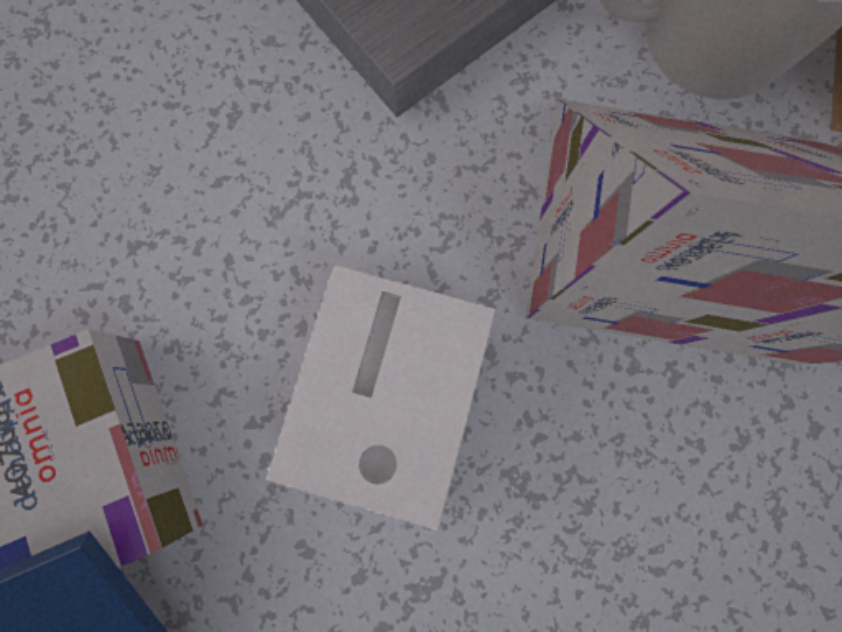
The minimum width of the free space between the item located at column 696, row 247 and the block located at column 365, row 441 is 2.5 cm.
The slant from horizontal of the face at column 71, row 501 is 0 degrees.
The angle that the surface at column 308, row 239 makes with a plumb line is 90 degrees.
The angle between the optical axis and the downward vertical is 9 degrees.
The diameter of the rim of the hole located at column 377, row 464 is 1.5 cm.
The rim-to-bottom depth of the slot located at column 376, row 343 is 0.8 cm.
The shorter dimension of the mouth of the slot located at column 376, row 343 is 0.9 cm.
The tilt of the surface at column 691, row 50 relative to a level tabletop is 87 degrees.
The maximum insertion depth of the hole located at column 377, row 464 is 1.0 cm.
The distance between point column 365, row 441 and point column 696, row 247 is 14.0 cm.
